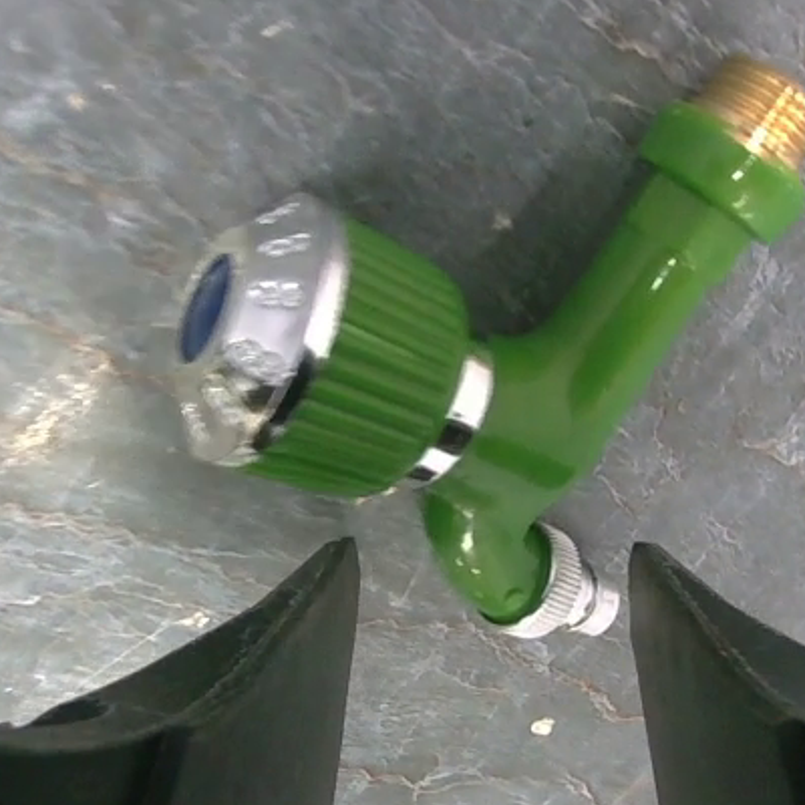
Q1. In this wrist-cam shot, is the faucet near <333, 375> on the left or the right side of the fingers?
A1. left

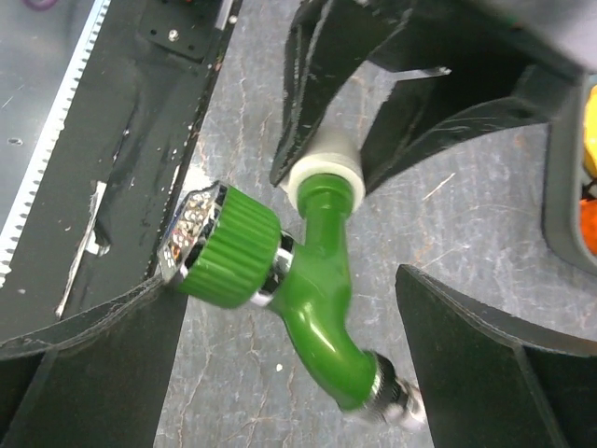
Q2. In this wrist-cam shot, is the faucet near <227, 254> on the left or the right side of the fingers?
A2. left

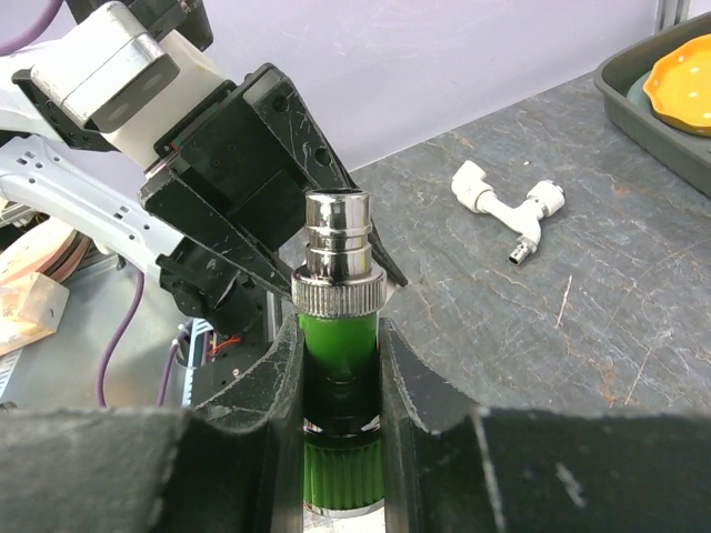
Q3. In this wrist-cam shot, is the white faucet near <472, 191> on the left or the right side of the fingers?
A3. right

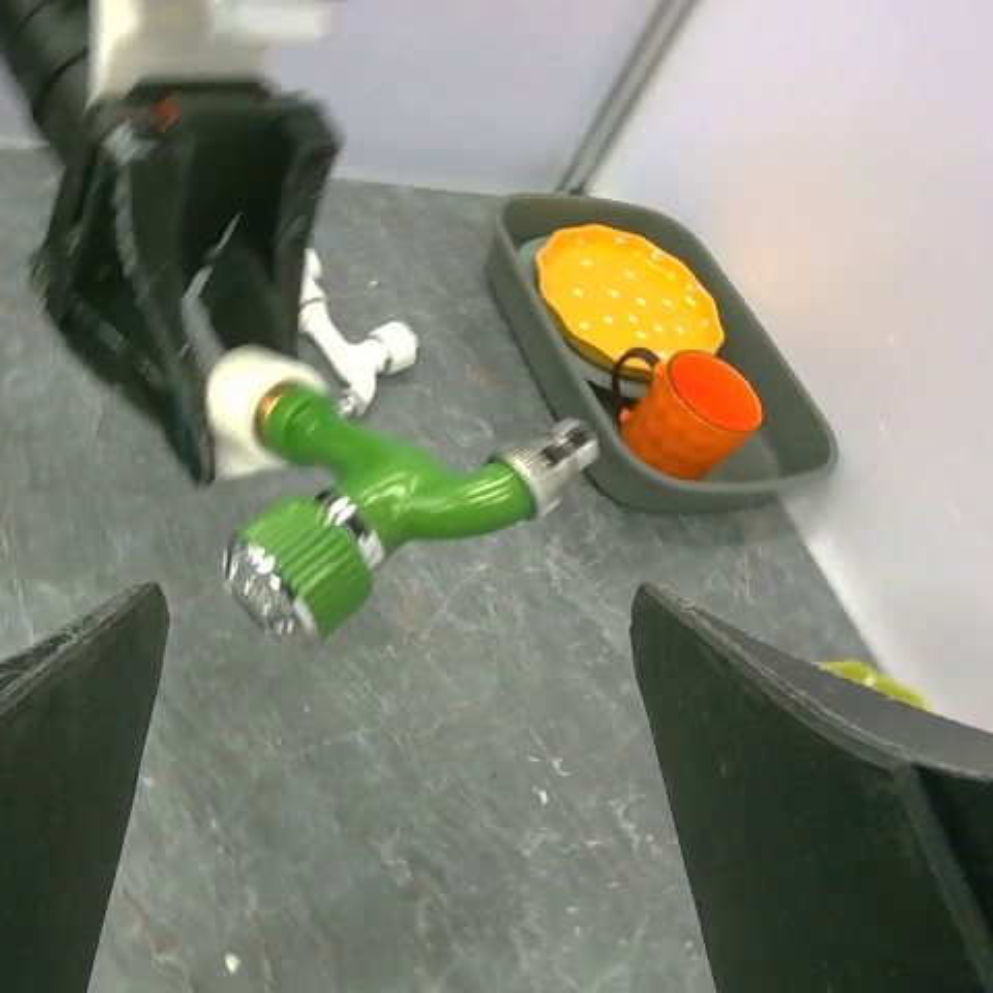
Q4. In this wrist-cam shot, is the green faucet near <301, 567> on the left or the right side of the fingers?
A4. left

